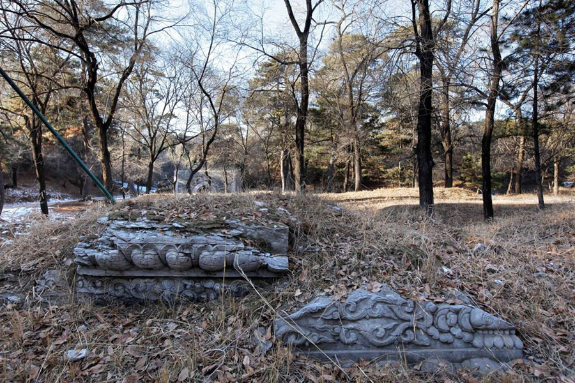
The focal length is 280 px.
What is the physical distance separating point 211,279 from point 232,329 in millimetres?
629

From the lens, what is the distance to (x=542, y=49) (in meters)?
6.89

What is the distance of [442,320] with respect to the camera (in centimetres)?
260

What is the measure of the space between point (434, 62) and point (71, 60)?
1225 centimetres

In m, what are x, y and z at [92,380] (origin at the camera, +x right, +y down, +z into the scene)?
(-1.55, 1.51, 2.24)

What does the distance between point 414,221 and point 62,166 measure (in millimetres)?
32852

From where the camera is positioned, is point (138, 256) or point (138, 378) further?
point (138, 256)

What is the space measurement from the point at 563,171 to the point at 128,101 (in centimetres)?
3485

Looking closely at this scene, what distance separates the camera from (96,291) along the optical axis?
315 centimetres

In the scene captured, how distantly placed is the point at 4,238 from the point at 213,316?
3.55 metres

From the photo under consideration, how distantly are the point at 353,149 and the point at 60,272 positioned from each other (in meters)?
16.8

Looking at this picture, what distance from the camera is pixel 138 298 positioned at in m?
3.14

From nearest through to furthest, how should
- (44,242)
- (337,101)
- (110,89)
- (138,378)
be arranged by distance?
(138,378), (44,242), (110,89), (337,101)

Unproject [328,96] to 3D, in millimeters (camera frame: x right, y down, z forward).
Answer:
(2915, -6711, 19891)

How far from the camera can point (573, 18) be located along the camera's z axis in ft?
22.5

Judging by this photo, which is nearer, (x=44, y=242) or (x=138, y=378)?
(x=138, y=378)

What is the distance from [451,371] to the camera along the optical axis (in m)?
2.41

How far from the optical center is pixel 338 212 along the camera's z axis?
14.6 feet

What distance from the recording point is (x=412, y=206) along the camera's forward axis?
10.8m

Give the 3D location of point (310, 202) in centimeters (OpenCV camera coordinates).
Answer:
(37, 18, 447)

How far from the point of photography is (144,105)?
15836mm

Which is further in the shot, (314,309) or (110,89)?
(110,89)

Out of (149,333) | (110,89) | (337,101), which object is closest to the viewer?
(149,333)
